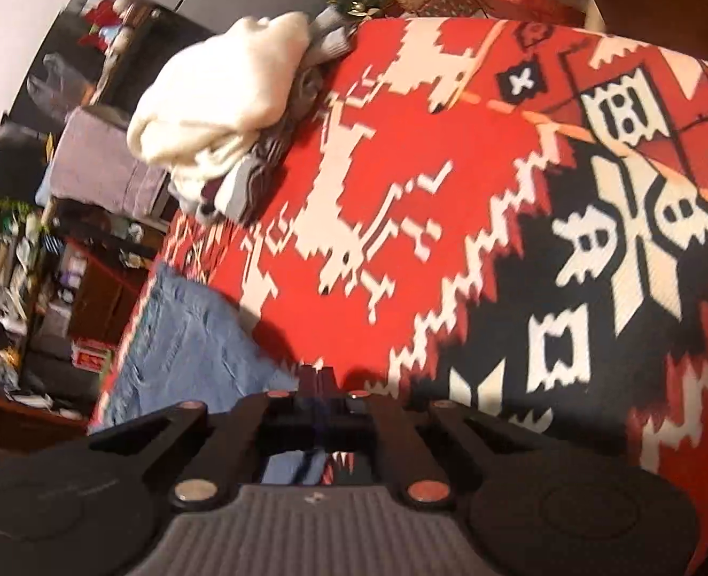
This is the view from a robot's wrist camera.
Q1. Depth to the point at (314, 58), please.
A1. Around 26.8 cm

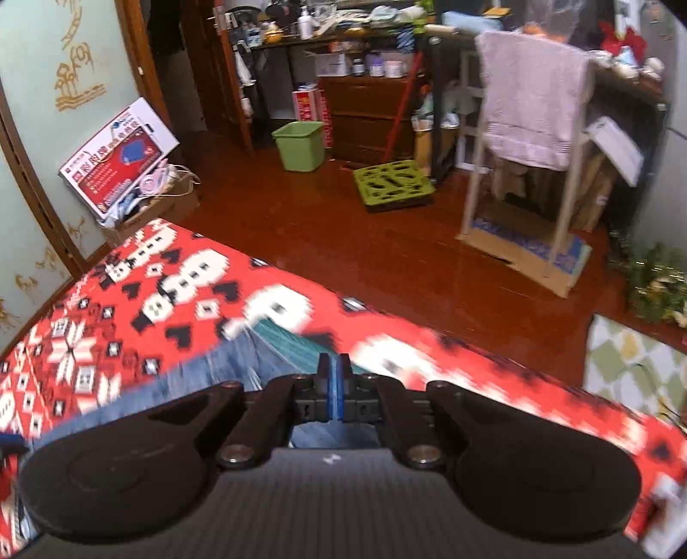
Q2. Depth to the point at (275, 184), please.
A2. Around 163.7 cm

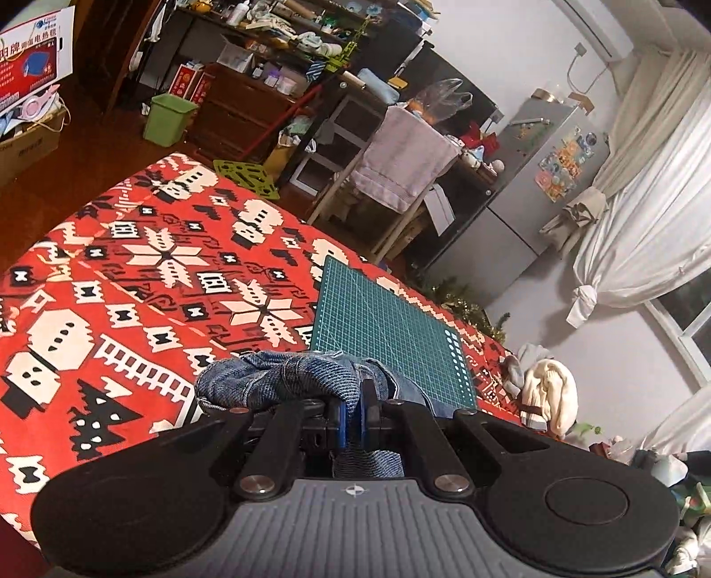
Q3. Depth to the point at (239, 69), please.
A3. Around 132.2 cm

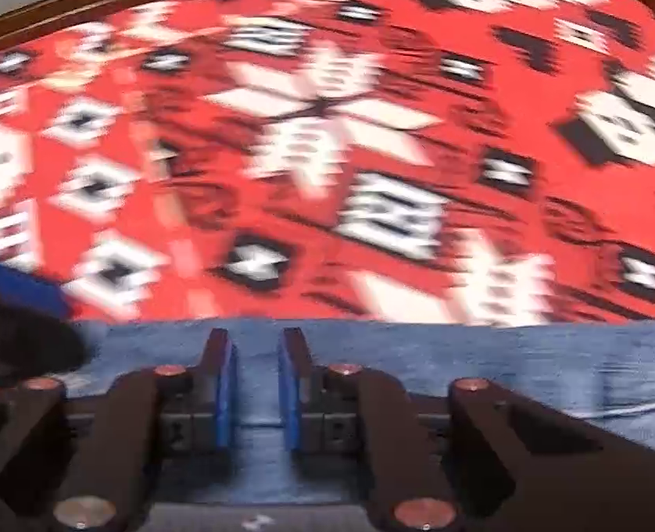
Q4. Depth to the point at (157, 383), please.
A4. Around 9.7 cm

